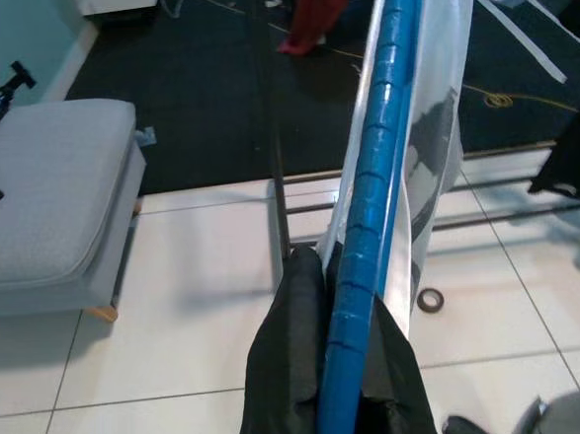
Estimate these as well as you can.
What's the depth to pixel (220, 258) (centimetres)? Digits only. 104.9
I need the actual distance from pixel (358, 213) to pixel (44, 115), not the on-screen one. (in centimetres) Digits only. 109.2
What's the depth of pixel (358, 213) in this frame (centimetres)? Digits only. 7.2
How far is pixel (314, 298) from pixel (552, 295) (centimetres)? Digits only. 108.1
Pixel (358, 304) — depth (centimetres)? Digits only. 6.4
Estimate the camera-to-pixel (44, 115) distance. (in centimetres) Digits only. 94.7
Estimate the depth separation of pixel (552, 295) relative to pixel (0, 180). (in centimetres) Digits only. 14.3
